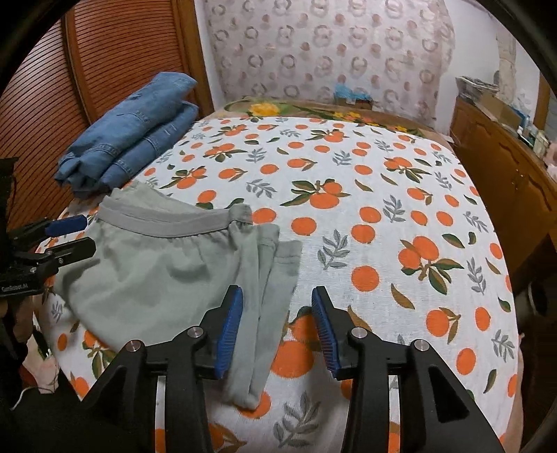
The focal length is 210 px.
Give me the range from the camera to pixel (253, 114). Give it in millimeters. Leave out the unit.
1064

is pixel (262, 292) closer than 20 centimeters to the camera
yes

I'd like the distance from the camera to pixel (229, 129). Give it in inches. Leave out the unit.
13.3

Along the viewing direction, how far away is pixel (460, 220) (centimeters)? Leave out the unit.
18.1

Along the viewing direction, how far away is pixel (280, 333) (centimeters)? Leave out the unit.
13.1

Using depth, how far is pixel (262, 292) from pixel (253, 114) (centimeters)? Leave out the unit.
117.8

